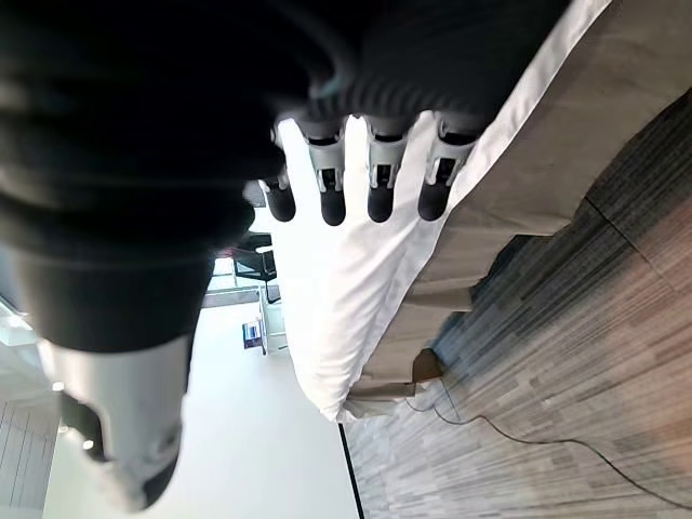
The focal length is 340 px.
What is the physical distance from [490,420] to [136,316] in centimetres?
129.1

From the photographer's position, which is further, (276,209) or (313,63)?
(276,209)

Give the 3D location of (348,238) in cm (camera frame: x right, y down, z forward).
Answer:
(2.7, -5.6, 49.9)

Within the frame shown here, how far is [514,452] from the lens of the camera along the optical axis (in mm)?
1048

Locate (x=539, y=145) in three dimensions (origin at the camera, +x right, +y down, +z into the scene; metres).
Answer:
(0.274, -0.172, 0.450)

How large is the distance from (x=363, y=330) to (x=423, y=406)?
3.309 ft

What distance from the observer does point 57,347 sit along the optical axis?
0.223 feet

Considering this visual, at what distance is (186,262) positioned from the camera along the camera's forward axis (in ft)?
0.22

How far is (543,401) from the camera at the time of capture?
925mm

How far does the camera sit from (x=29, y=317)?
0.222 ft

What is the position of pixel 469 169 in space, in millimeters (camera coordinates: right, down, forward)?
(158, -121, 387)

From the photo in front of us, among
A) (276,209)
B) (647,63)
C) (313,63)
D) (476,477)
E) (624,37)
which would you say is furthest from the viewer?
(476,477)

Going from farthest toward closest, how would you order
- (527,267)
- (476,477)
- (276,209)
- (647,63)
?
(476,477)
(527,267)
(647,63)
(276,209)

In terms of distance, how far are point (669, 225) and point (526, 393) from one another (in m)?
0.56

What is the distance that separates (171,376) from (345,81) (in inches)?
3.07

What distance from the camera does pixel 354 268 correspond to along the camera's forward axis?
0.55m

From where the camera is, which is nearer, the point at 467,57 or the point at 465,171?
the point at 467,57

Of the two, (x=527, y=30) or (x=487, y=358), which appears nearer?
(x=527, y=30)

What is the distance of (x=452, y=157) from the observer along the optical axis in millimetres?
122

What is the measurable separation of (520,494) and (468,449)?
232mm

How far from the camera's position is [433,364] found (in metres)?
1.36

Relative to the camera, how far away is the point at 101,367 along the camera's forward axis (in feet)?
0.23

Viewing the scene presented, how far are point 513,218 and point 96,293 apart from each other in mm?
557
